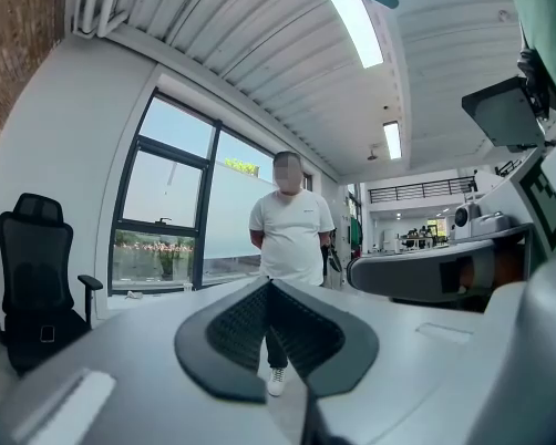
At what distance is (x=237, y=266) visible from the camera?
227.3 centimetres

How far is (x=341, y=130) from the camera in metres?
2.502

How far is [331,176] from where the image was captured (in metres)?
4.117

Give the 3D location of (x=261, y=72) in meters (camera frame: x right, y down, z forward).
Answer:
(-0.163, -1.706, 1.448)

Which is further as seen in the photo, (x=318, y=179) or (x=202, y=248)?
(x=318, y=179)

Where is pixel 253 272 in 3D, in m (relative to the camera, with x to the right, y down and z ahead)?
(-0.372, 0.774, 2.513)

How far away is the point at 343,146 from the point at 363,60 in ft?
7.216

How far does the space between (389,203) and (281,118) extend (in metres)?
5.242

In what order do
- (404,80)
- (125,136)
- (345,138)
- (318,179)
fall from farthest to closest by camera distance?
(318,179) → (345,138) → (404,80) → (125,136)

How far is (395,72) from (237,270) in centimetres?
306.6

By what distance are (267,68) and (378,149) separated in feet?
9.039

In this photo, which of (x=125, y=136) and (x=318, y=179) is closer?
(x=125, y=136)

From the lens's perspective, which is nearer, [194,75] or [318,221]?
[318,221]

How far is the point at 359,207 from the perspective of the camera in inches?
243.04

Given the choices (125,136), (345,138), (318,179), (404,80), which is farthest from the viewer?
(318,179)

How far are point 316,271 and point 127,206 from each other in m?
1.685

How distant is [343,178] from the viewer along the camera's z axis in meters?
4.464

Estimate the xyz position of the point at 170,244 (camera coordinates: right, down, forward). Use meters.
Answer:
(-1.126, 0.256, 1.571)

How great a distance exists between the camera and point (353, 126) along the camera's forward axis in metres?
2.384

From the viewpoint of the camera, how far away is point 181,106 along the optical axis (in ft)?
4.922

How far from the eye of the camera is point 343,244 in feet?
11.801

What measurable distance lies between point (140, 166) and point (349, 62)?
2.452 metres

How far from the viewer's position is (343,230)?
362.0 cm
